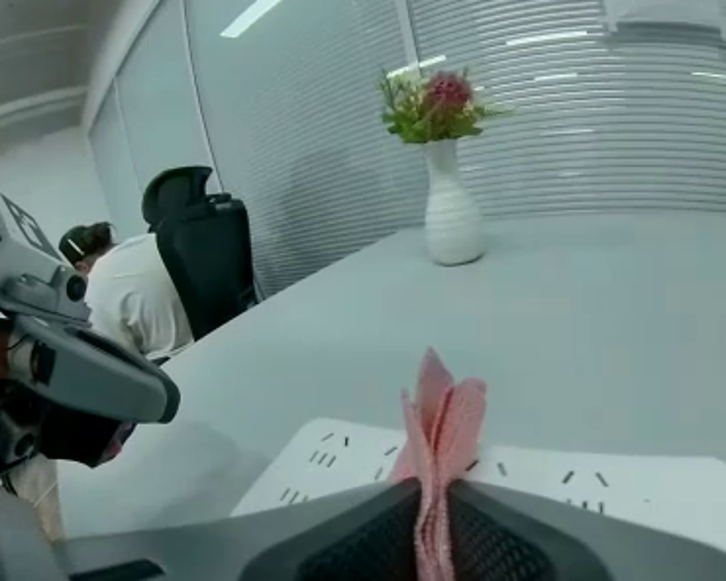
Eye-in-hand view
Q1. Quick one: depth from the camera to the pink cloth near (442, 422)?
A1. Somewhere near 0.096 m.

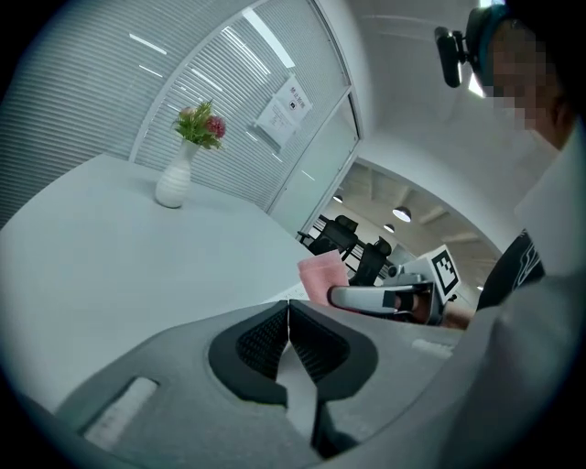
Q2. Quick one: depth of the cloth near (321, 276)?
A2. Somewhere near 0.161 m.

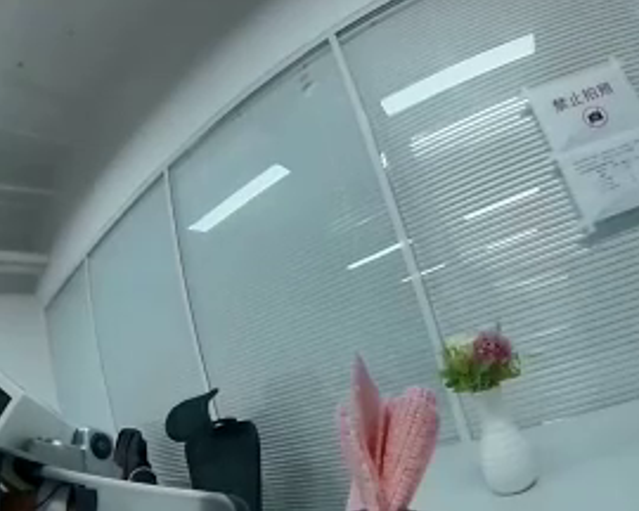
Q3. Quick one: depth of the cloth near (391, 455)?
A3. Somewhere near 0.094 m.

